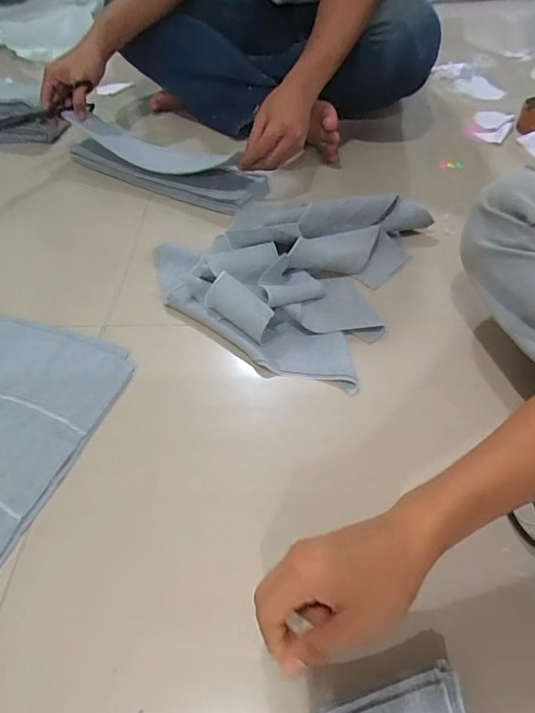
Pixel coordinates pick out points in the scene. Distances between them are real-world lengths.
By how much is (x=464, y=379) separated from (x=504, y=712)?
0.302 metres

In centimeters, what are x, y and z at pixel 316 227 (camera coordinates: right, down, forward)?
(7.0, -18.3, 64.4)

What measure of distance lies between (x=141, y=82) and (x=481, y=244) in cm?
105.4

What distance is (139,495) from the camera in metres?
0.458

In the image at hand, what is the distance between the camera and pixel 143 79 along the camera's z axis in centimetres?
115.2

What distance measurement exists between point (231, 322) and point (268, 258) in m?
0.110

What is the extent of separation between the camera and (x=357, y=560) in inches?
12.23

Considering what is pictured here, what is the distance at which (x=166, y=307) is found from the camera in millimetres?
609

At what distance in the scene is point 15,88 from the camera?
1.180m

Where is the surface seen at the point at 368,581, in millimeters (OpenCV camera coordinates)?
(68, 151, 305)

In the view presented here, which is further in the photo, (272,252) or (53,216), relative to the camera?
(53,216)

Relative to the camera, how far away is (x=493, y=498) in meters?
0.310

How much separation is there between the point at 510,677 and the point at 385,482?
0.177 m

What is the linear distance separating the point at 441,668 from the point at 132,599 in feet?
0.888

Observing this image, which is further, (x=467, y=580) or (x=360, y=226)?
(x=360, y=226)

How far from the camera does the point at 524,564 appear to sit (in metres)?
0.384

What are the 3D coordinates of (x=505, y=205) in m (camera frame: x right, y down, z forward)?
(0.238, -0.151, 0.454)

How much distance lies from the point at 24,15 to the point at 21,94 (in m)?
0.941

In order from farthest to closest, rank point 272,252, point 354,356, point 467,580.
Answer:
1. point 272,252
2. point 354,356
3. point 467,580

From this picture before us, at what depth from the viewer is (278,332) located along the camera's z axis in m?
0.574

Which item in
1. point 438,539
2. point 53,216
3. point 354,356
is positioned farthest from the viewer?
point 53,216

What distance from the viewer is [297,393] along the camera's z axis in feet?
1.691

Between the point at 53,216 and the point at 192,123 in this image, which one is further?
the point at 192,123
